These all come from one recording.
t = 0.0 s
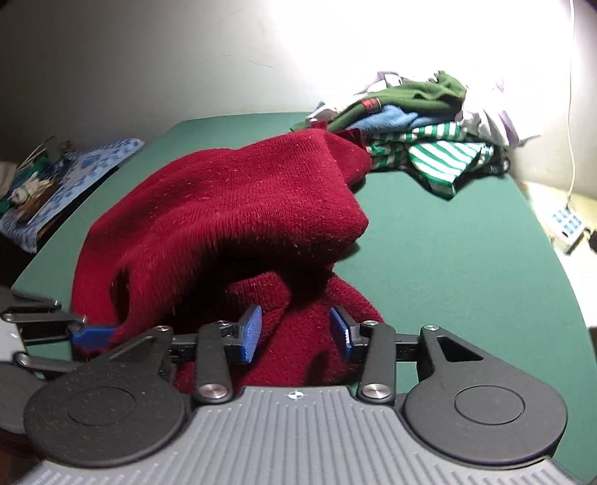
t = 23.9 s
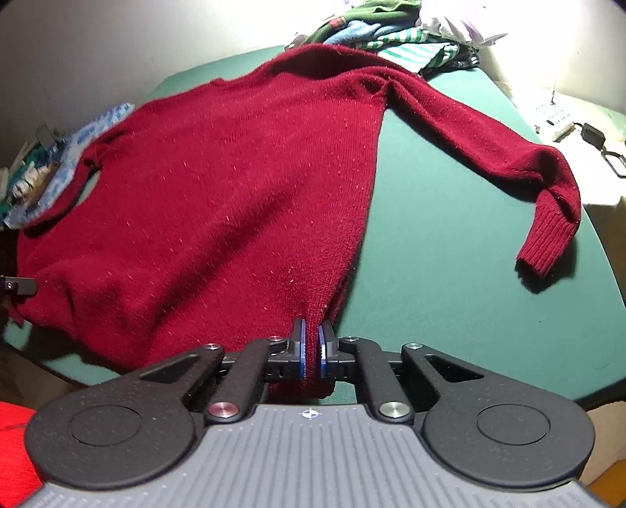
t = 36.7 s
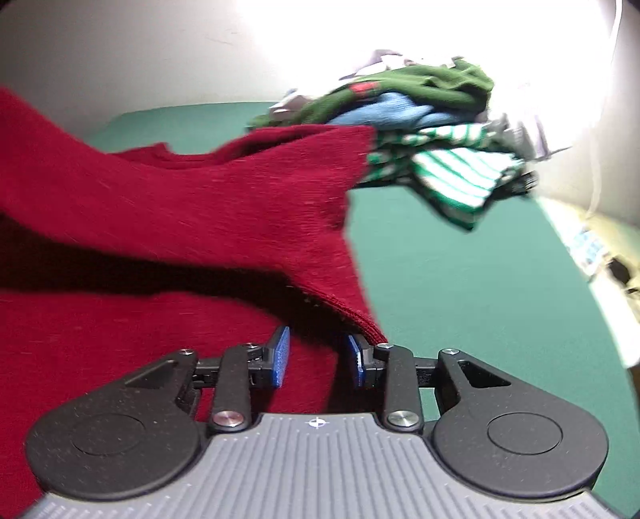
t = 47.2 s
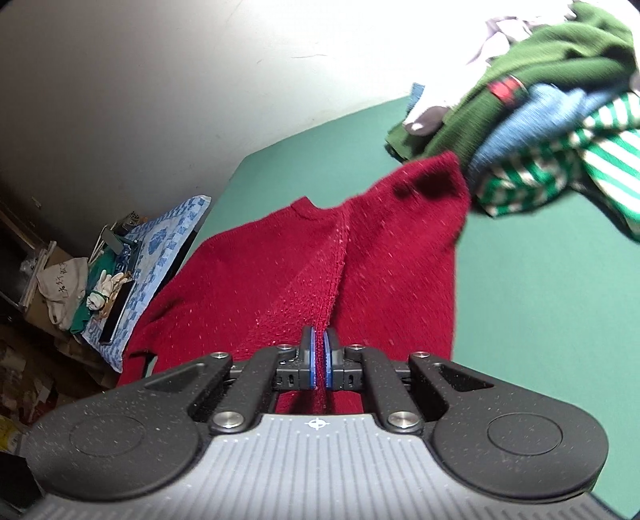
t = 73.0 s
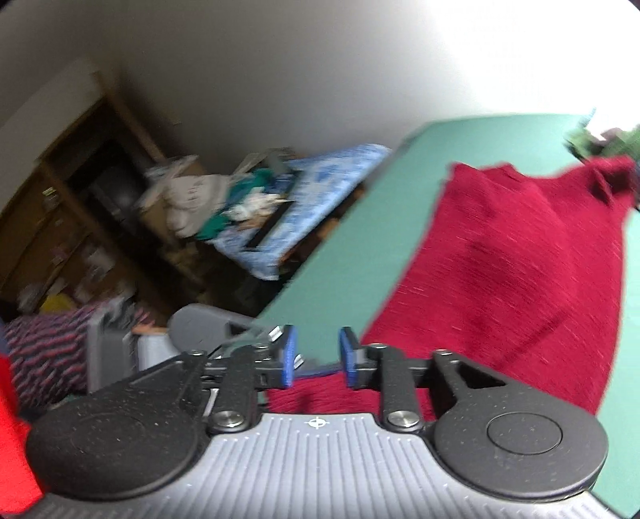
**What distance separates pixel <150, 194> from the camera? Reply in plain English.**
I'd say 119.5 centimeters.

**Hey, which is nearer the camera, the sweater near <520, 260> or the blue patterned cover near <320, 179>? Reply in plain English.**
Should be the sweater.

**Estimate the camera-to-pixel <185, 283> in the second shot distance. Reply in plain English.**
Depth: 24.1 centimeters.

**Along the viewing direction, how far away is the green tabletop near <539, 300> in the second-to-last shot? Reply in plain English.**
About 16.6 centimeters from the camera.

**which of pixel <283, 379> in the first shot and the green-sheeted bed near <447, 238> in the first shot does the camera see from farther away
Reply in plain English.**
It would be the green-sheeted bed near <447, 238> in the first shot.

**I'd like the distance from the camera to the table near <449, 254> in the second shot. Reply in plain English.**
Looks like 22.8 centimeters.

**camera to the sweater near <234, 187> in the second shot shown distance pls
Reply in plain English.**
Its depth is about 30.8 centimeters.

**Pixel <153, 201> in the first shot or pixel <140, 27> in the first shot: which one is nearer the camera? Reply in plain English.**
Pixel <153, 201> in the first shot is closer.

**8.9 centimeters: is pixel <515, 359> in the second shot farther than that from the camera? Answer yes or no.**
Yes.

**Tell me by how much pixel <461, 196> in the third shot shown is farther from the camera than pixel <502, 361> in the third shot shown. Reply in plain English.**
I'd say 9.1 centimeters.

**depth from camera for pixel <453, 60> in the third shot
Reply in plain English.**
Its depth is about 28.8 centimeters.

